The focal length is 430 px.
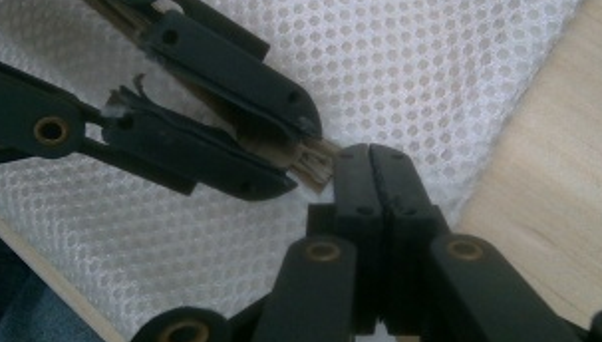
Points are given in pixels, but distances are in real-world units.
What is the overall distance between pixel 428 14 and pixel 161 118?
6.9cm

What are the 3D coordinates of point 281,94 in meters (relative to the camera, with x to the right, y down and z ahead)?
(-0.004, -0.017, 0.095)

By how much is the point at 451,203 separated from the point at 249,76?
5.4cm

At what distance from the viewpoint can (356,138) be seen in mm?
105

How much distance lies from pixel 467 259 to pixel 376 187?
22mm

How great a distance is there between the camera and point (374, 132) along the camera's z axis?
103 mm

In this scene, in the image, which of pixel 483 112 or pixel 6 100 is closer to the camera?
pixel 6 100

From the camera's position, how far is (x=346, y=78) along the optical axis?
0.357 feet

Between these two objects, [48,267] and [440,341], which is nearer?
[440,341]

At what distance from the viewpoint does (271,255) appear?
0.331 ft

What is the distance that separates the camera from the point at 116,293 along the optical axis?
0.117m

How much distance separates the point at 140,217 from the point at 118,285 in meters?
0.018

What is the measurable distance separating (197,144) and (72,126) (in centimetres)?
2.2

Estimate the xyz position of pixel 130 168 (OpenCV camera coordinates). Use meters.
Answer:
(-0.034, -0.001, 0.089)

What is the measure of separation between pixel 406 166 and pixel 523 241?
40 mm

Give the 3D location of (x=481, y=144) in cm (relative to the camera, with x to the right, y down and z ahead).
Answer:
(4.3, -0.6, 9.9)

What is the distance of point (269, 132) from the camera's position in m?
0.106

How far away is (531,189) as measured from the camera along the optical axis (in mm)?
100

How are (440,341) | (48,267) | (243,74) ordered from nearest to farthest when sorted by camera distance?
(440,341), (243,74), (48,267)

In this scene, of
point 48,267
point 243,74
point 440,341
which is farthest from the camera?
point 48,267

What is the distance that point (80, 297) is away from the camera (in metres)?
0.124

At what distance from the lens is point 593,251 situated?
0.318 ft
